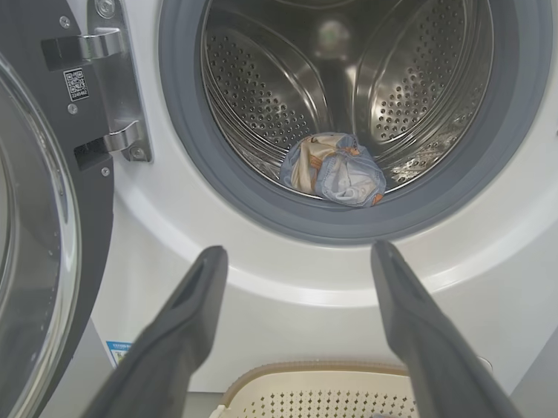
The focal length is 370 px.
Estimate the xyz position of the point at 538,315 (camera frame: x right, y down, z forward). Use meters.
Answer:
(0.314, 0.130, 0.426)

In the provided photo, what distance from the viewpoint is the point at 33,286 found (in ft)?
0.768

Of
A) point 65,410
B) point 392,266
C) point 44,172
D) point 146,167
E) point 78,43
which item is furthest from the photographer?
point 65,410

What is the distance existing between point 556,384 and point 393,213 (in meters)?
0.463

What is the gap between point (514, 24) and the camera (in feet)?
0.899

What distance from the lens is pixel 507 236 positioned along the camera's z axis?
0.375 m

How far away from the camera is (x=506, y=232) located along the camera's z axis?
1.228 feet

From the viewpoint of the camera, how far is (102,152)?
0.318 metres

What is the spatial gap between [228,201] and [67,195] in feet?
0.664

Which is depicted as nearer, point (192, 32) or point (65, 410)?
point (192, 32)

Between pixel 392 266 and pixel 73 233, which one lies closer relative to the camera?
pixel 392 266

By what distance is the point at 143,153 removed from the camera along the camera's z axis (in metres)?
0.359

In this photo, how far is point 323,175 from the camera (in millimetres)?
483

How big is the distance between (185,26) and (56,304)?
0.763 feet

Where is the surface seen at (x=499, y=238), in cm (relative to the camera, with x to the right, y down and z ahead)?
(23.6, 3.2, 37.9)

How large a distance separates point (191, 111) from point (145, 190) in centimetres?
9.7

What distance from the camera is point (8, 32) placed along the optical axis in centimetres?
21.8
